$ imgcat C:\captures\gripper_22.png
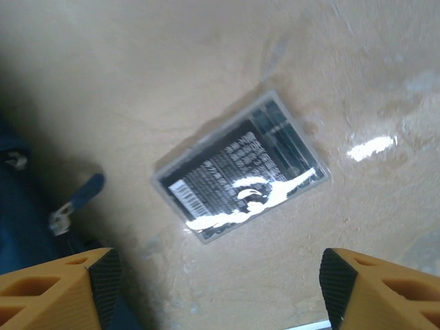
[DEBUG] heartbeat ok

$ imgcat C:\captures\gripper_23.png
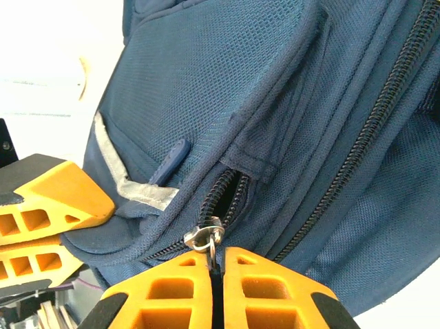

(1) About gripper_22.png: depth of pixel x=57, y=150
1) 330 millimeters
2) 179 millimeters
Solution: 2
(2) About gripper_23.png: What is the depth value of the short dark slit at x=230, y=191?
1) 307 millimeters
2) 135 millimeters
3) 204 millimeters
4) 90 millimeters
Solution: 4
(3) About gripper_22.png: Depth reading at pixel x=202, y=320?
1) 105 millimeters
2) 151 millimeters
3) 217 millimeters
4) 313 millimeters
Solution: 3
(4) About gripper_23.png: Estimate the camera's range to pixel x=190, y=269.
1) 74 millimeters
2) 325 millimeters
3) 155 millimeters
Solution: 1
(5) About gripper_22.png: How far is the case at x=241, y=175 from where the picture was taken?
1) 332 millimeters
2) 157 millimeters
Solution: 2
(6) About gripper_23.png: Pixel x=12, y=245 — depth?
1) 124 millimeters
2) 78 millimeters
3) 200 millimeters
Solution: 1
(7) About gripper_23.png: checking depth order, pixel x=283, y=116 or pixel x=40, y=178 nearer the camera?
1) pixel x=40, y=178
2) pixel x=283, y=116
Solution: 2
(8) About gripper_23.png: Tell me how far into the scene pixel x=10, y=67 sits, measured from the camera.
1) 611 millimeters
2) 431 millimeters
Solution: 1
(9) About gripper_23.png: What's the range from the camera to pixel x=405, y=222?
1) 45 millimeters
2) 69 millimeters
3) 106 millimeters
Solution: 3
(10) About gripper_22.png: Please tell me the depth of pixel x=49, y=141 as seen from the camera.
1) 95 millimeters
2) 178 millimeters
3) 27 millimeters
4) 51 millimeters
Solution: 2
